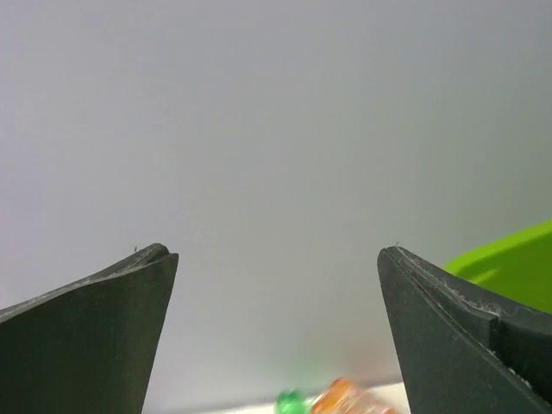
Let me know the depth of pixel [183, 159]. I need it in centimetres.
56.7 cm
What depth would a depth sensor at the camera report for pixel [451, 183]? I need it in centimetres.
51.3 cm
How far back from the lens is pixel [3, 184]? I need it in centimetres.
65.4 cm
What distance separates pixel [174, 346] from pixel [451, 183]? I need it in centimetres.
63.7 cm
